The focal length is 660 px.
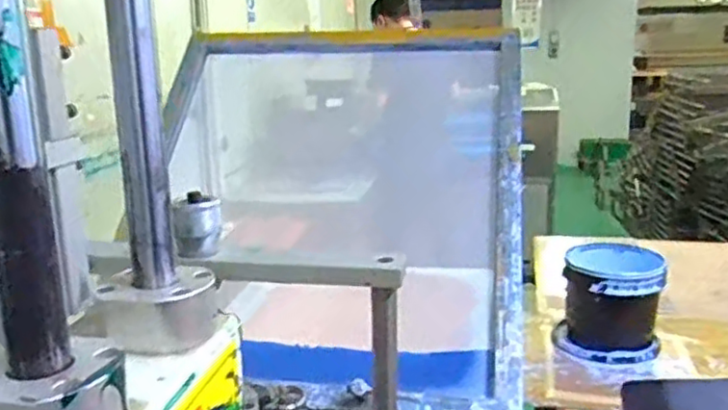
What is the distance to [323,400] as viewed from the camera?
3.480 ft

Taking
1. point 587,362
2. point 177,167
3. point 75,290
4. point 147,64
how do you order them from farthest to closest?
point 177,167, point 587,362, point 75,290, point 147,64

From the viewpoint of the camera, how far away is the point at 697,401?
0.21 metres

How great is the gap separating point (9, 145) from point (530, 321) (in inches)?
57.50

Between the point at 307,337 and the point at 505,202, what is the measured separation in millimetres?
469

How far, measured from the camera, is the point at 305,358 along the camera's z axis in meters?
1.15

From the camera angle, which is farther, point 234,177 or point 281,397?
point 234,177

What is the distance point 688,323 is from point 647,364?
20.7 centimetres

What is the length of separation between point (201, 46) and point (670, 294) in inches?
52.78

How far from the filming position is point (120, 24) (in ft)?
0.92

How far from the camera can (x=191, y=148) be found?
8.569ft

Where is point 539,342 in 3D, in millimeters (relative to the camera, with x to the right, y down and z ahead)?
(380, 297, 1436)

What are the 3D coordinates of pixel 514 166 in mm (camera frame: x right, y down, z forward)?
(300, -78, 1322)

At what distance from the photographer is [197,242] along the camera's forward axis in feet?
1.70

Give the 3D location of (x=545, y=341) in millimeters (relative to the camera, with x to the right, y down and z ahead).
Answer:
(393, 295, 1439)

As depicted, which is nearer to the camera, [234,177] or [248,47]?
[248,47]

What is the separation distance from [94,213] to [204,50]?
72.0 centimetres

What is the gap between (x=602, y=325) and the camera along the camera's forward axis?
1.43 m

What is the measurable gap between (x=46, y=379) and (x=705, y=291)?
5.725 ft

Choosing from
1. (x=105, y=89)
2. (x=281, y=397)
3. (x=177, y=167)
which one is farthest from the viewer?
(x=177, y=167)

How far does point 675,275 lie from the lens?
5.542 feet

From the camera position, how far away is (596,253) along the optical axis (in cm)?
141.8

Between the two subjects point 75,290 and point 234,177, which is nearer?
point 75,290
